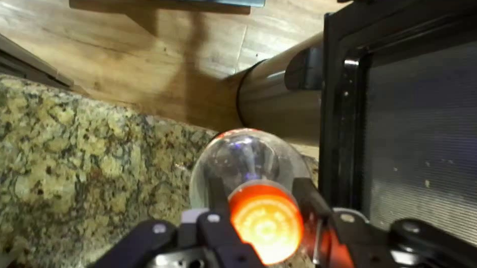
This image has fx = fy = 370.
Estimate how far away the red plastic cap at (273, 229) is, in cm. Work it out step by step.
Actual span ≈ 3.4 cm
Edge pixels: (246, 185), (290, 257)
Span in the image = √((290 − 246)² + (257 − 185)²) = 84 px
Distance = focal length × actual span ÷ span in the image = 370 × 3.4 ÷ 84 = 15.0 cm
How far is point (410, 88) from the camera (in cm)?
31.0
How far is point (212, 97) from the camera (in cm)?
129.6
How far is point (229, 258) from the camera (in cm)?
9.8
